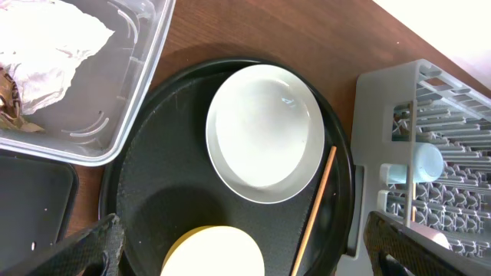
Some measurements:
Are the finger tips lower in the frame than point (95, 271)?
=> No.
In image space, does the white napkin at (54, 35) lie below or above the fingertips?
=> In the photo, the white napkin at (54, 35) is above the fingertips.
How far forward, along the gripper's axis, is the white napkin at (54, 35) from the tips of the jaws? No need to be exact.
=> Counting only the direction the gripper points, the white napkin at (54, 35) is ahead of the jaw tips by 17 cm.
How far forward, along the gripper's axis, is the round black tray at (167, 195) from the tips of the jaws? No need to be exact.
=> Counting only the direction the gripper points, the round black tray at (167, 195) is ahead of the jaw tips by 16 cm.
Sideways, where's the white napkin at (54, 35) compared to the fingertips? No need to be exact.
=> With respect to the gripper tips, the lateral displacement of the white napkin at (54, 35) is 17 cm to the left.
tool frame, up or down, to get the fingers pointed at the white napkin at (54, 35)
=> In the gripper's own frame, the vertical direction toward the white napkin at (54, 35) is up.
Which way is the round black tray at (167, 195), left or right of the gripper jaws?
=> Measured against the claw, the round black tray at (167, 195) lies left.
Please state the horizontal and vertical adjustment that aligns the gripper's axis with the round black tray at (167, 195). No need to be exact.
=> Aligning the claw with the round black tray at (167, 195) in the tool frame takes 9 cm to the left and 12 cm down.
